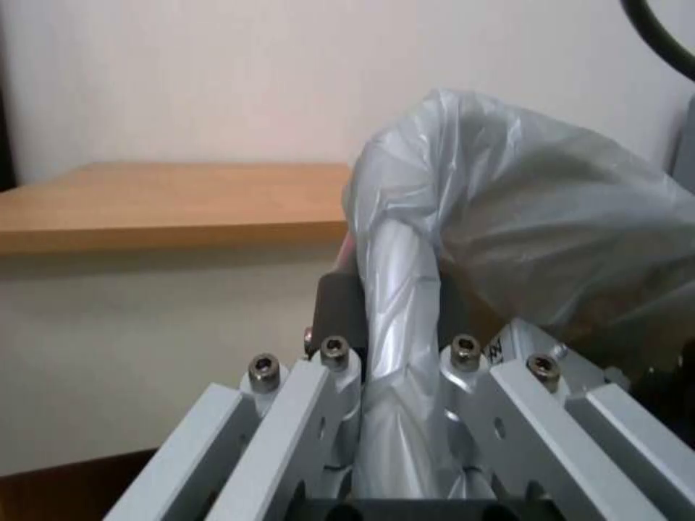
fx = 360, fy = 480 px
Quick sanity check: the surface at (210,472) more than 10 centimetres out from the camera?
=> No
Is the surface at (404,376) set back farther from the camera than the surface at (608,73)?
=> No
Is the surface at (615,451) or is the surface at (384,215) the farther one from the camera?
=> The surface at (384,215)
Can you tell how far the surface at (9,79) is from the camera? Round it. Say it as you would aloud.
=> Forty-nine centimetres
